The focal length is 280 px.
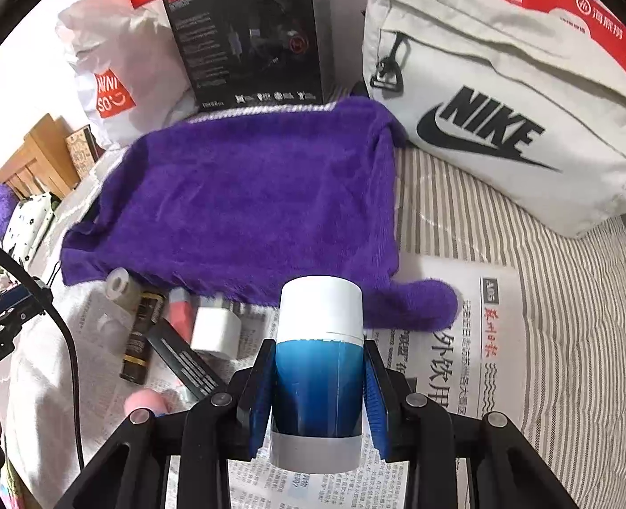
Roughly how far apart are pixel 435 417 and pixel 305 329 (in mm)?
53

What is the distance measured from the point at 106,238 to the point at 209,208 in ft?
0.469

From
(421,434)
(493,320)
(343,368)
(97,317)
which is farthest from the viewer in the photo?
(97,317)

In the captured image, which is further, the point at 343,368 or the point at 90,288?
the point at 90,288

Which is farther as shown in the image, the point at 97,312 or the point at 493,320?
the point at 97,312

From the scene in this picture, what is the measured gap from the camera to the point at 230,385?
79 mm

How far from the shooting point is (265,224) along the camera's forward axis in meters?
0.229

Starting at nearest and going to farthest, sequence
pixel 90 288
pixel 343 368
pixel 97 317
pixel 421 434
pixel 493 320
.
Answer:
pixel 421 434 < pixel 343 368 < pixel 493 320 < pixel 97 317 < pixel 90 288

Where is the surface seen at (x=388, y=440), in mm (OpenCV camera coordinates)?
(20, 48, 58)

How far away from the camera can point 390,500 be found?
10.6cm

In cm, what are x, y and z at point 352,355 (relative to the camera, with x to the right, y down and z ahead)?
(1.4, 3.6, 9.2)

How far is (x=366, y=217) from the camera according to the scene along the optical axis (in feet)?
0.713

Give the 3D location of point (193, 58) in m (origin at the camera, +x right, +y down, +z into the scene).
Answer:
(-0.179, -0.297, 0.305)

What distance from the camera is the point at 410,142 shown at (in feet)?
0.905

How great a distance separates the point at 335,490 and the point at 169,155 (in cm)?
39.5

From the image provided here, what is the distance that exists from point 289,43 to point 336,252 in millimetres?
287

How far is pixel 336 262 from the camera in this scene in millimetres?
199

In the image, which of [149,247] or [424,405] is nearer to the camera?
[424,405]

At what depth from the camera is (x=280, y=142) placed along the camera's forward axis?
29.2 cm

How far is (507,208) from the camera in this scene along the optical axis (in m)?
0.222

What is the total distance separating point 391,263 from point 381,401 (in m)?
0.100

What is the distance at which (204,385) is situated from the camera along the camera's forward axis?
14.7 centimetres

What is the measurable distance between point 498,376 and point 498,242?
0.117m
